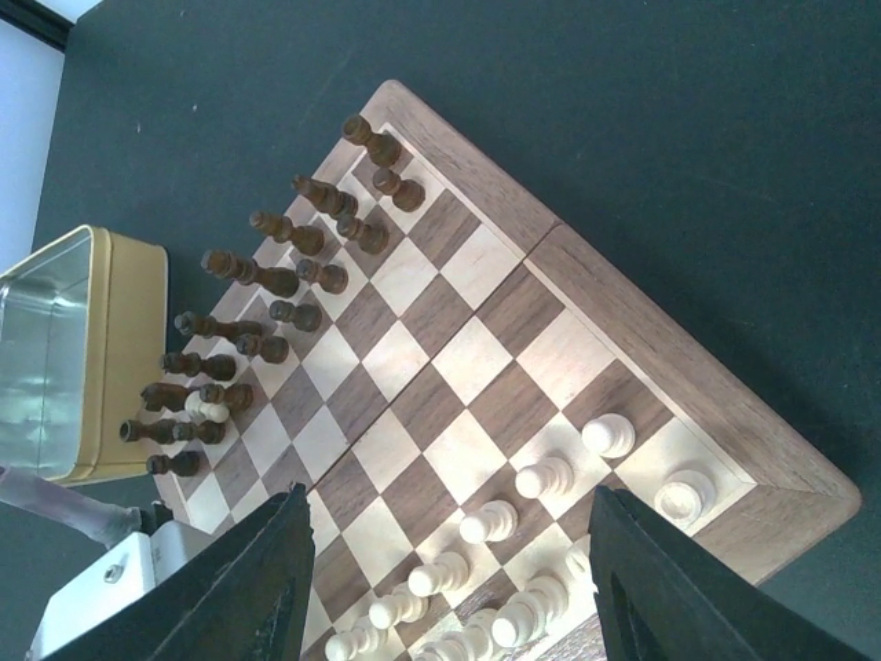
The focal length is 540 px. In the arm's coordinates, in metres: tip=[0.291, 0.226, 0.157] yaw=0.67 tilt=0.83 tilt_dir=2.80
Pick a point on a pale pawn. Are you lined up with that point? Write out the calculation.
Pale pawn: at (545, 478)
Spot straight below the gripper: (631, 482)
Error right in the picture ≈ -0.020 m
Error up in the picture ≈ 0.003 m
Picture right, in the arm's axes = (cos(yaw), sin(yaw)) = (cos(0.67), sin(0.67)) = (0.784, 0.621)
Picture up, in the arm's axes = (-sin(yaw), cos(yaw)) = (-0.621, 0.784)
Move = error right × picture right + error up × picture up = -0.020 × (0.784, 0.621) + 0.003 × (-0.621, 0.784) = (-0.018, -0.010) m
New position = tip + move = (0.291, 0.226) + (-0.018, -0.010) = (0.273, 0.216) m
Length of the move = √((-0.018)² + (-0.010)²) = 0.021 m
Lined up (within 0.02 m)? 0.021 ≥ 0.02, so no
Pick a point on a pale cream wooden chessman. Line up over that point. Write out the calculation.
Pale cream wooden chessman: at (445, 574)
Spot straight below the gripper: (631, 482)
Error right in the picture ≈ -0.068 m
Error up in the picture ≈ -0.037 m
Picture right, in the arm's axes = (cos(yaw), sin(yaw)) = (cos(0.67), sin(0.67)) = (0.784, 0.621)
Picture up, in the arm's axes = (-sin(yaw), cos(yaw)) = (-0.621, 0.784)
Move = error right × picture right + error up × picture up = -0.068 × (0.784, 0.621) + (-0.037) × (-0.621, 0.784) = (-0.030, -0.071) m
New position = tip + move = (0.291, 0.226) + (-0.030, -0.071) = (0.261, 0.155) m
Length of the move = √((-0.030)² + (-0.071)²) = 0.077 m
Already lined up (within 0.02 m)? 0.077 ≥ 0.02, so no
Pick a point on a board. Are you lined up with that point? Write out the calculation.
Board: at (465, 354)
Spot straight below the gripper: (631, 482)
Error right in the picture ≈ -0.062 m
Error up in the picture ≈ 0.054 m
Picture right, in the arm's axes = (cos(yaw), sin(yaw)) = (cos(0.67), sin(0.67)) = (0.784, 0.621)
Picture up, in the arm's axes = (-sin(yaw), cos(yaw)) = (-0.621, 0.784)
Move = error right × picture right + error up × picture up = -0.062 × (0.784, 0.621) + 0.054 × (-0.621, 0.784) = (-0.082, 0.004) m
New position = tip + move = (0.291, 0.226) + (-0.082, 0.004) = (0.209, 0.230) m
Length of the move = √((-0.082)² + 0.004²) = 0.082 m
Lined up (within 0.02 m)? 0.082 ≥ 0.02, so no
